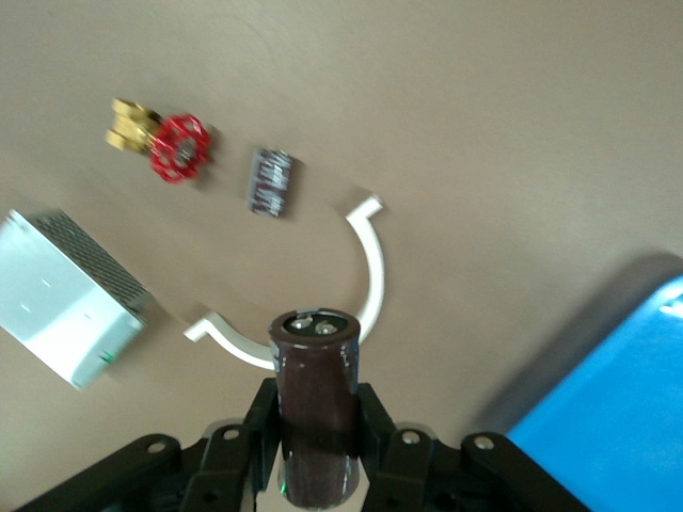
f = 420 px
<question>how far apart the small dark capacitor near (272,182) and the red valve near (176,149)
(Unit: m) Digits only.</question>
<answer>0.070</answer>
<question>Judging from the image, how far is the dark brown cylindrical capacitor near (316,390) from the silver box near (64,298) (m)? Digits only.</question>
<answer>0.304</answer>
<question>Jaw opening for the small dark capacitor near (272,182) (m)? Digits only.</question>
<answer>0.029</answer>
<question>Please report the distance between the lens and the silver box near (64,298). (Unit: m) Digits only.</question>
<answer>0.334</answer>
